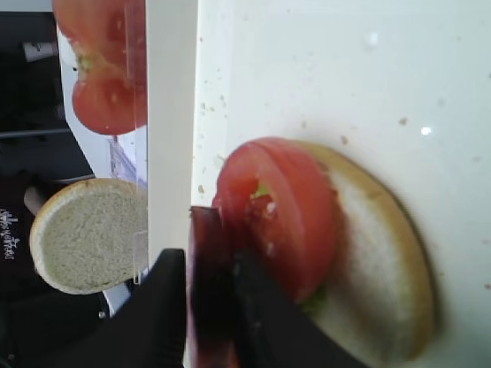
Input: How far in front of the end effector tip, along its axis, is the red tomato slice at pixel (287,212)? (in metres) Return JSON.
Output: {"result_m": 0.007}
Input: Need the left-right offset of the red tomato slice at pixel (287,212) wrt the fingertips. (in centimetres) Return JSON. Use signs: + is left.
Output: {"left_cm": -2.2}
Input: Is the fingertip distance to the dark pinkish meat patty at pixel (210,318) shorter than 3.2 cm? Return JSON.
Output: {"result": true}
